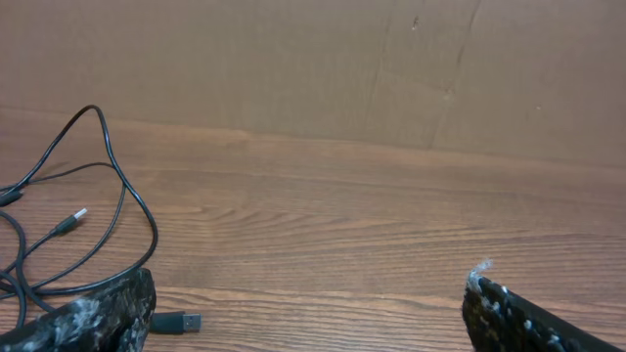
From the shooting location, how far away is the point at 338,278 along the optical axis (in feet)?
1.054

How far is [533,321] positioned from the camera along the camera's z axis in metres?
0.067

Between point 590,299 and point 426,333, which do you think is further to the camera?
point 590,299

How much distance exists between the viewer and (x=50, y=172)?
41.1 centimetres

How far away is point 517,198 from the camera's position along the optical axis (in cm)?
51.8

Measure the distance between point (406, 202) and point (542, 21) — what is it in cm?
41.9

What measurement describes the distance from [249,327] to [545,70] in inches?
26.60

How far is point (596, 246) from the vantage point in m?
0.426

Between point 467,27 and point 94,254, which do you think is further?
point 467,27

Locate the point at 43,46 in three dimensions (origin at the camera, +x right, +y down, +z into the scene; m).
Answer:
(-0.446, -0.215, 0.519)

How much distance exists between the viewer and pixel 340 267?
0.335 meters

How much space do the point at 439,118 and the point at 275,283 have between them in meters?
0.484

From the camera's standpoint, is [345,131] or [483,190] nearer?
[483,190]

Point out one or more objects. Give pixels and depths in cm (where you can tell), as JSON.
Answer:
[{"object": "cables", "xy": [67, 225]}, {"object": "USB plug", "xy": [176, 323], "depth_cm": 24.8}, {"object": "brown cardboard wall", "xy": [292, 59], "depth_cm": 55.5}]

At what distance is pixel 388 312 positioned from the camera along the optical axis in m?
0.293

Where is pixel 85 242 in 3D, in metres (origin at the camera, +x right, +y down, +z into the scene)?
(-0.230, 0.066, 0.317)

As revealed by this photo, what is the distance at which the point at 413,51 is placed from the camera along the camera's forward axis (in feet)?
1.840

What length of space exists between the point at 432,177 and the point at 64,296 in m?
0.507
